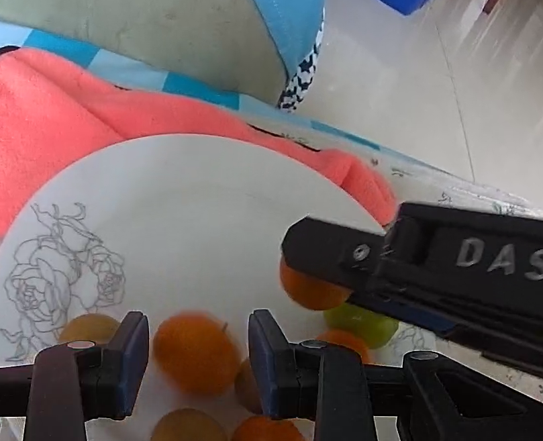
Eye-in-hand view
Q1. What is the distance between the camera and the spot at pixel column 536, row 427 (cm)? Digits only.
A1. 6.9

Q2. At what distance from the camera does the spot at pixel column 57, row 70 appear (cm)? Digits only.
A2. 26.8

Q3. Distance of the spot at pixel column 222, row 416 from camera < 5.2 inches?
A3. Nope.

